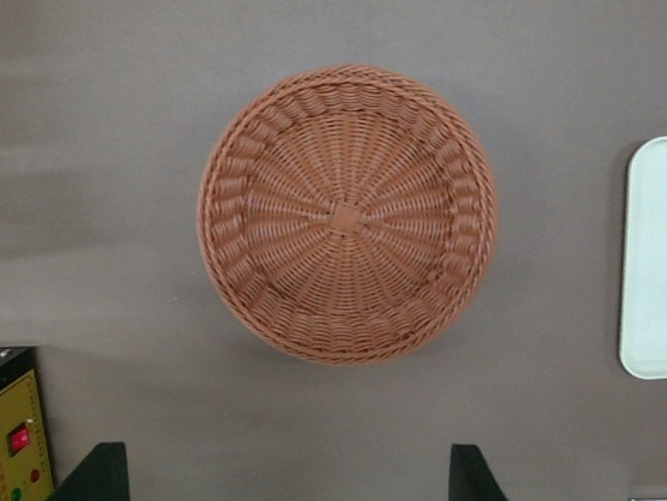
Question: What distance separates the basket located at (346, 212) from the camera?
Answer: about 22.9 in

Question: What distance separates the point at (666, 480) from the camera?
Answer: about 25.1 in

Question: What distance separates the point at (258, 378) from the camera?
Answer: about 24.7 in

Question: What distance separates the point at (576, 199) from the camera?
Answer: about 23.1 in

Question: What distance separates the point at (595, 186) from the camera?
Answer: about 22.9 in

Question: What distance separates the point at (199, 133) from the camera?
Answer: about 22.9 in

